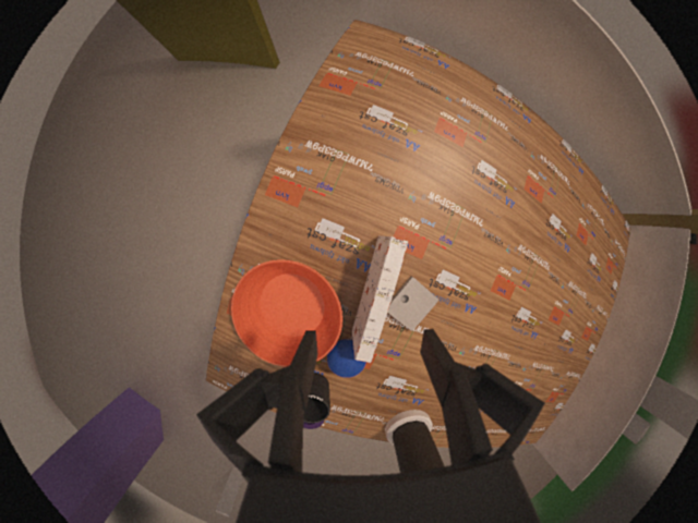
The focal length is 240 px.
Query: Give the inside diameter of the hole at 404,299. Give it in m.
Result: ~0.013 meters
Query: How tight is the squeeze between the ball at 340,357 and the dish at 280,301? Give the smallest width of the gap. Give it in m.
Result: ~0.009 meters
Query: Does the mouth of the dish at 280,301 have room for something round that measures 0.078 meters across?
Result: Yes
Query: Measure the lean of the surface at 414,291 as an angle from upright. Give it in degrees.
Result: ~89°
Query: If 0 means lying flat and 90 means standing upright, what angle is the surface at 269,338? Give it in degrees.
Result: ~57°
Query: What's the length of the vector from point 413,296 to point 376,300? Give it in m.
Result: ~0.102 meters
